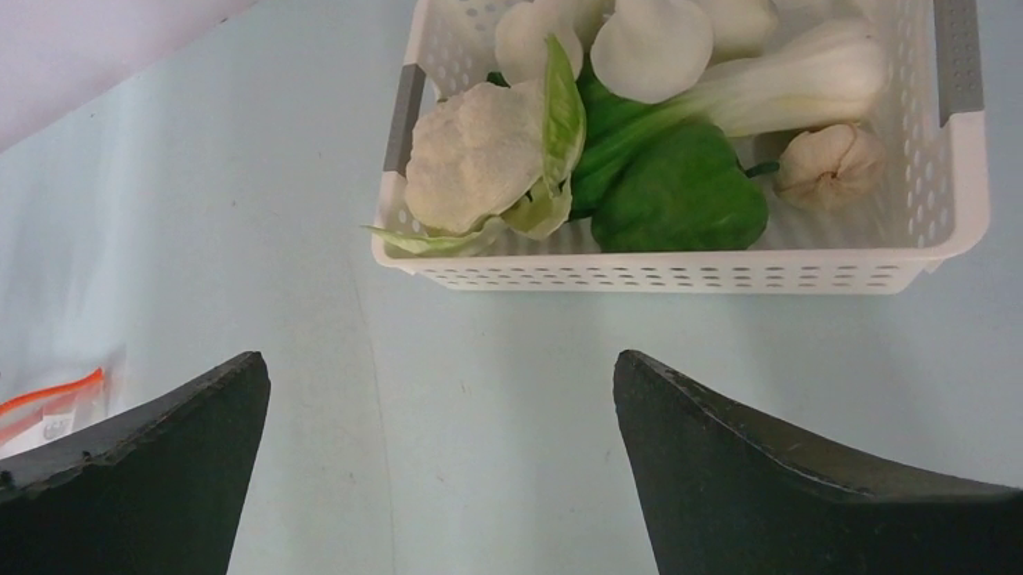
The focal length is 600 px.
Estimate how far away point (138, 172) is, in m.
0.658
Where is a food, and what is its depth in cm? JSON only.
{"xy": [834, 159], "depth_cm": 29.5}
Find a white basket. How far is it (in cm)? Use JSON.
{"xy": [861, 250], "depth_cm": 25.5}
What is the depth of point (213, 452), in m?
0.114
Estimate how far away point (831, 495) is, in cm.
6.7
